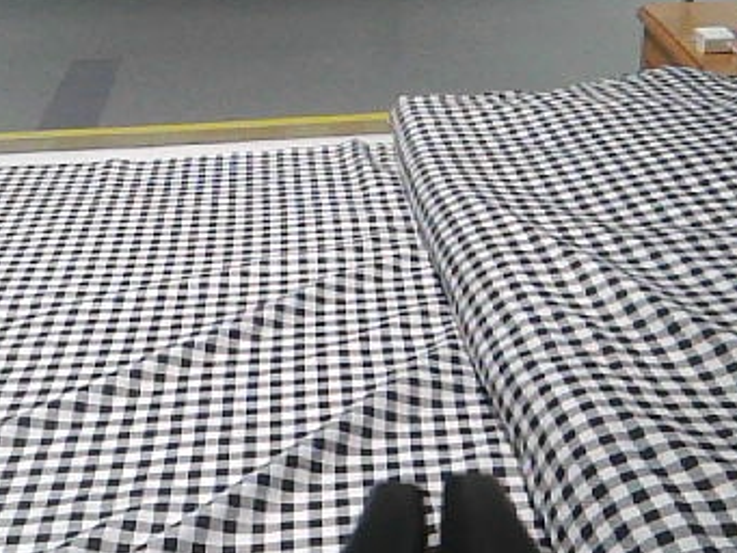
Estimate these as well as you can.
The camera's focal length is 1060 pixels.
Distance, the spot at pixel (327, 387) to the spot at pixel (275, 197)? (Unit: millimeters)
435
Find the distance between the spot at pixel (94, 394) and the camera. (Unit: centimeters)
95.8
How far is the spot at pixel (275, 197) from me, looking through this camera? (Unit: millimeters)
1328
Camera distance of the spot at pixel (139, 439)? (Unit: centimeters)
89.3
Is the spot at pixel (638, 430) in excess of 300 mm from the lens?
yep
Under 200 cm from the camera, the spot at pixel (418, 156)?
yep
